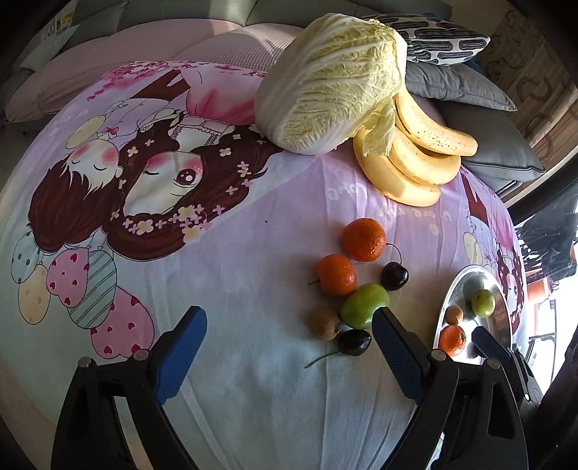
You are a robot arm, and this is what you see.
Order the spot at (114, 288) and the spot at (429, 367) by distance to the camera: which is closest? the spot at (429, 367)
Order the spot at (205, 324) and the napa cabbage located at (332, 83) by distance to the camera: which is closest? the spot at (205, 324)
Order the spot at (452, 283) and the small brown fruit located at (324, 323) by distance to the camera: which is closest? the small brown fruit located at (324, 323)
